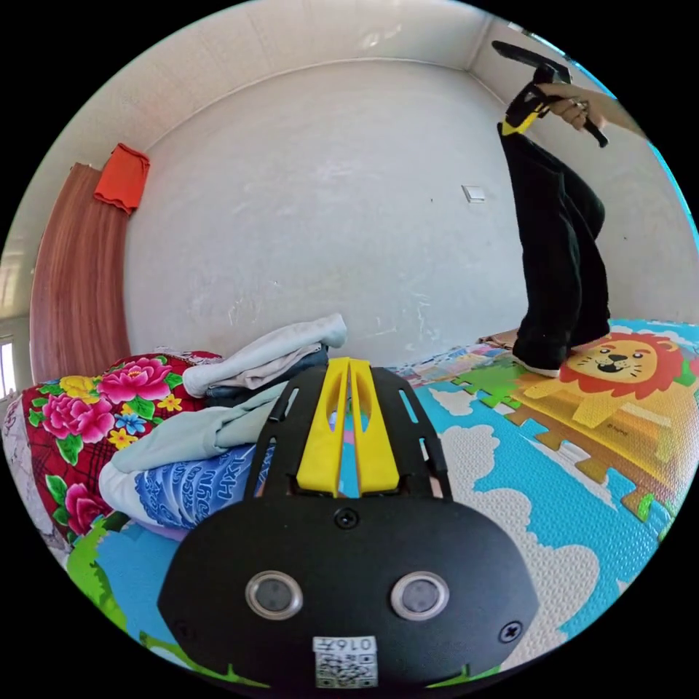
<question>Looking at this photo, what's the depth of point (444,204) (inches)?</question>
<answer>Roughly 30.1 inches from the viewpoint.</answer>
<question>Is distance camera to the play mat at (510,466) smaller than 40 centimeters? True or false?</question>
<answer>true</answer>
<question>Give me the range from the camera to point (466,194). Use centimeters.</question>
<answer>Roughly 74.6 centimeters from the viewpoint.</answer>
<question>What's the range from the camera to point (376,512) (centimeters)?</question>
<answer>Maybe 4.7 centimeters.</answer>
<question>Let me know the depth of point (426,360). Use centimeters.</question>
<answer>84.3 centimeters, roughly.</answer>
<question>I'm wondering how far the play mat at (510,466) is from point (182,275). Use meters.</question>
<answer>Looks like 1.432 meters.</answer>
